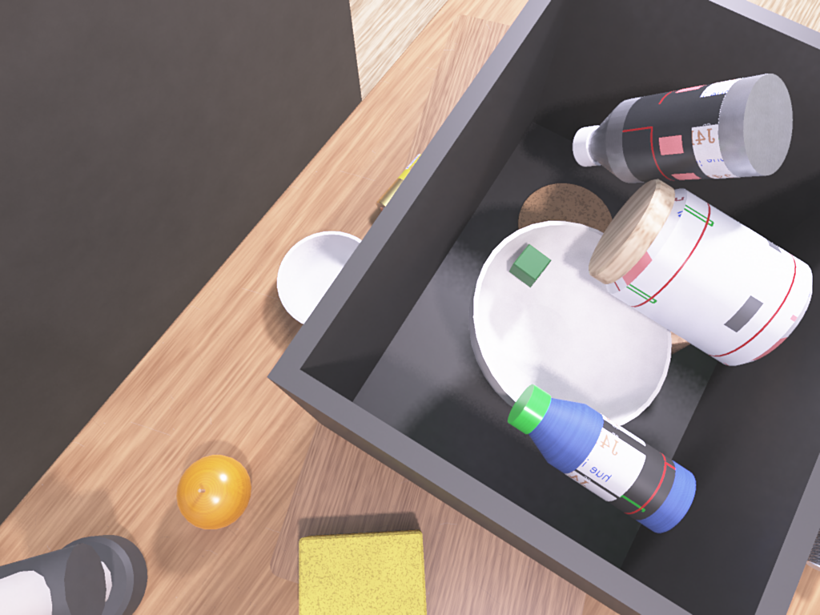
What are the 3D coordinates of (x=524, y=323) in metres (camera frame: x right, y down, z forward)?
(0.095, 0.013, 0.505)

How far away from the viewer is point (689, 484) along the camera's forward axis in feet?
1.247

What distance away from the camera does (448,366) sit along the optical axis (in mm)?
575

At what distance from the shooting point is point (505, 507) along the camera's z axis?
0.330m

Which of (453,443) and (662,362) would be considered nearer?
(662,362)

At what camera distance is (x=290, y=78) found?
1.052 metres

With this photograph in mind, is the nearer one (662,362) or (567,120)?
(662,362)

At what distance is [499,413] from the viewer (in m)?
0.561

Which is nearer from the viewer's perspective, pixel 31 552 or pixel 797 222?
pixel 31 552

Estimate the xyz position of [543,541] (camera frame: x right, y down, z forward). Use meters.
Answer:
(0.071, 0.125, 0.324)

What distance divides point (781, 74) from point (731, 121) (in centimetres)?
14.0

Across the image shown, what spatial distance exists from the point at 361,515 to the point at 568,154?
0.418 metres

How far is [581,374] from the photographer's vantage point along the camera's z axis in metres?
0.502

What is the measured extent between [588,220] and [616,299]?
0.459 feet

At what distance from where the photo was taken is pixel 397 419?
1.837 feet

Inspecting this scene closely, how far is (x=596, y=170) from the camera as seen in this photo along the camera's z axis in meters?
0.638

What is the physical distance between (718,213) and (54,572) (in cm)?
50.9

